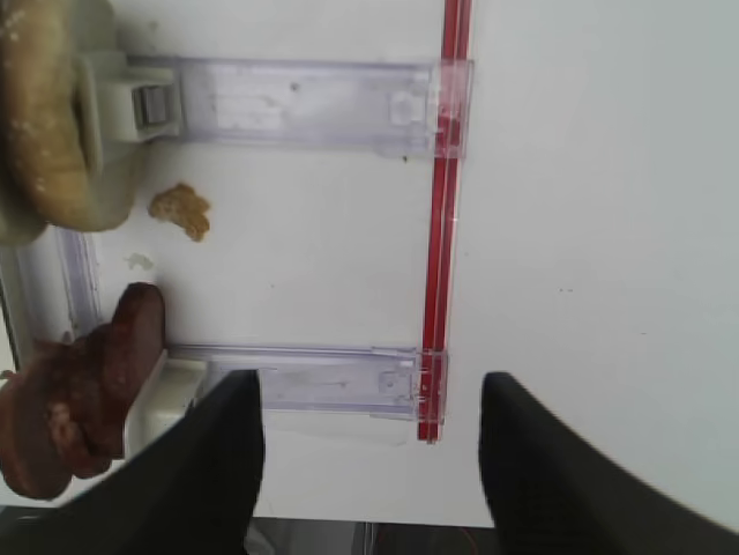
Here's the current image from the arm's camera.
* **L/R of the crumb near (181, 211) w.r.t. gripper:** left
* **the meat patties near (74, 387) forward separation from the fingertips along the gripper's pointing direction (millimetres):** 90
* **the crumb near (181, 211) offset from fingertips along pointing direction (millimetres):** 139
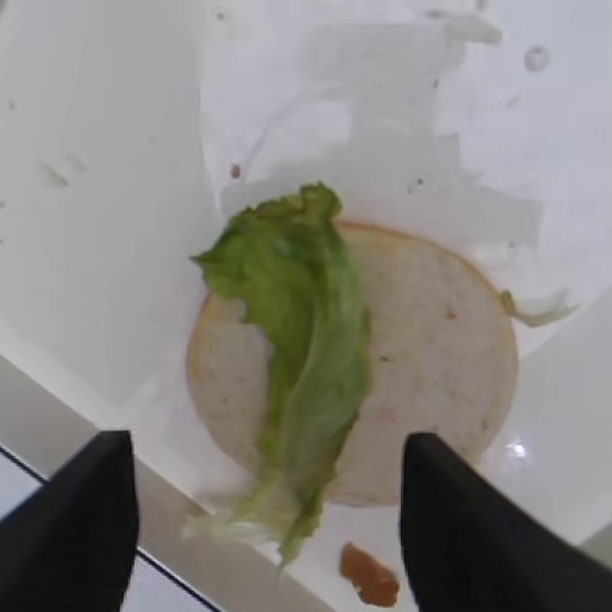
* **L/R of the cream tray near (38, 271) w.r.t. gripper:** left
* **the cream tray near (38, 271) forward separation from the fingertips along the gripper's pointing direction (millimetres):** 97
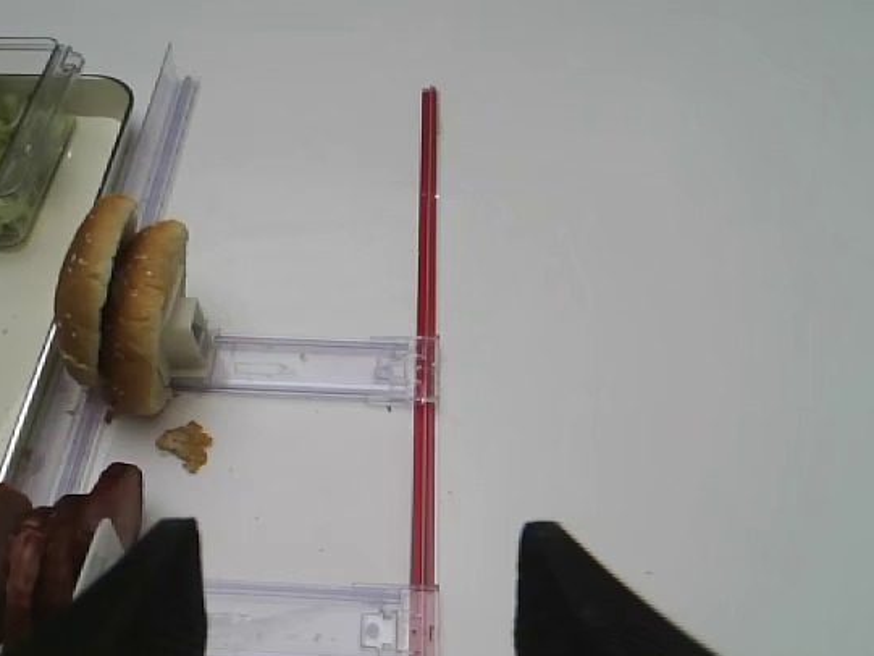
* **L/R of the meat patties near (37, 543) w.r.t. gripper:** left
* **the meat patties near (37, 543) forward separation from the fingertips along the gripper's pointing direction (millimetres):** 148
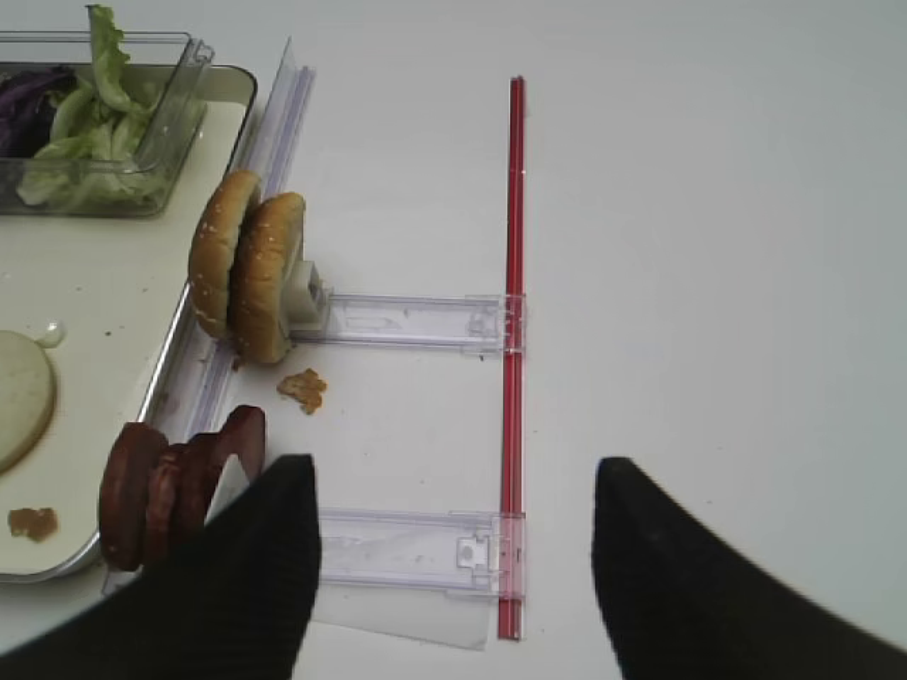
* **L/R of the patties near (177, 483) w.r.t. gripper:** left
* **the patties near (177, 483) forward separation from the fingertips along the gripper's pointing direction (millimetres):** 146
